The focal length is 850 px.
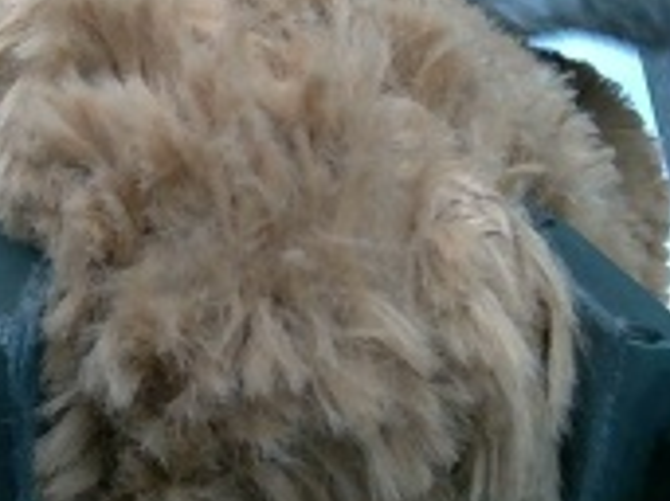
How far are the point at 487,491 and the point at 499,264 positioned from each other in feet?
0.067

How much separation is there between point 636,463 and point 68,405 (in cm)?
5.2

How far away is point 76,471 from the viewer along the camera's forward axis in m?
0.076

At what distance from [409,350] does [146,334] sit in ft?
0.075

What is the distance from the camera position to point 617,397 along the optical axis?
81 millimetres

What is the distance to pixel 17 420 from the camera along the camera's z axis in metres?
0.070

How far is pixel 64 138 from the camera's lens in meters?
0.078

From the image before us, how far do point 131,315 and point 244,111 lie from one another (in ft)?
0.073

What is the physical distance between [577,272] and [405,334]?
0.022 meters

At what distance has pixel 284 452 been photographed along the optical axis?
0.248 feet

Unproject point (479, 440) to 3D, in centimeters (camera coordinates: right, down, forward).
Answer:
(1.2, 1.7, 7.9)

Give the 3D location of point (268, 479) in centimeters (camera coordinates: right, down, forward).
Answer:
(-0.6, 2.0, 7.6)

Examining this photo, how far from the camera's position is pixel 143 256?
0.076 metres

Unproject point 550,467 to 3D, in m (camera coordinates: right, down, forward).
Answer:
(0.019, 0.020, 0.085)

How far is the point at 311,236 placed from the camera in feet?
0.258

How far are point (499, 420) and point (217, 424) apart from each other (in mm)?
25

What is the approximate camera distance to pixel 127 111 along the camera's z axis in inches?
3.08

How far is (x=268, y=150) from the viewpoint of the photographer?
8.0 centimetres
